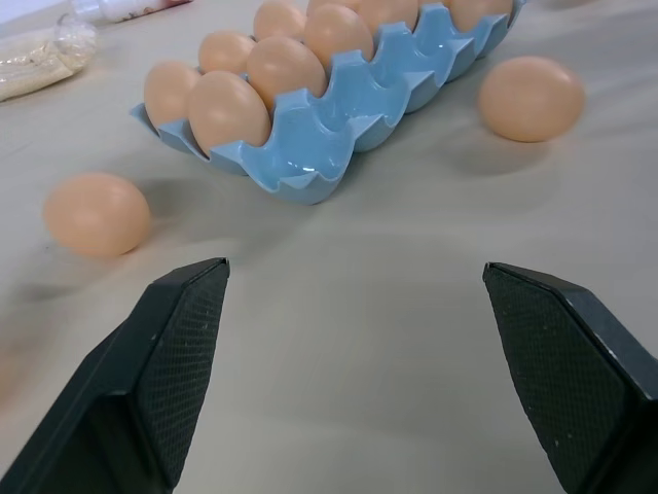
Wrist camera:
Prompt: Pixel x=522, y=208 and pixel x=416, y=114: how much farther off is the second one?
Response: Relative to the camera, pixel x=416, y=114 is deeper than pixel x=522, y=208 by 6.4 cm.

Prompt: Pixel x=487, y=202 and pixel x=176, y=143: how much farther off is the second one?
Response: Relative to the camera, pixel x=176, y=143 is deeper than pixel x=487, y=202 by 3.9 cm.

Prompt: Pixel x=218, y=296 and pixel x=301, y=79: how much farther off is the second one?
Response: Relative to the camera, pixel x=301, y=79 is deeper than pixel x=218, y=296 by 10.5 cm.

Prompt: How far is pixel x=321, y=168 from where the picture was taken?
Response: Seen from the camera, pixel x=321, y=168 lies at a depth of 19.0 cm.

